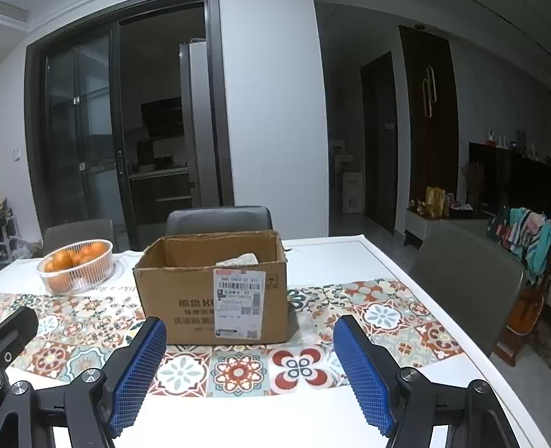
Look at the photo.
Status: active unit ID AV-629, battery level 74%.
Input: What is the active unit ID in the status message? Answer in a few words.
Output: AV-629
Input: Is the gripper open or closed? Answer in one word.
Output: Open
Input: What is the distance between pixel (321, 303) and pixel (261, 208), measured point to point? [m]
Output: 0.45
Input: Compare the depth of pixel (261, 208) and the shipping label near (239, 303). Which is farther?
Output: pixel (261, 208)
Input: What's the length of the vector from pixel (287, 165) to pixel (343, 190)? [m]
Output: 2.24
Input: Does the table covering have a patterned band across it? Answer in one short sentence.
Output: Yes, a patterned band runs across the table.
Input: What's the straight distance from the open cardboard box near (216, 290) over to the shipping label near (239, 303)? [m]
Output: 0.04
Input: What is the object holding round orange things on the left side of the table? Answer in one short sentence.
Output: It is a white basket with holes in its sides.
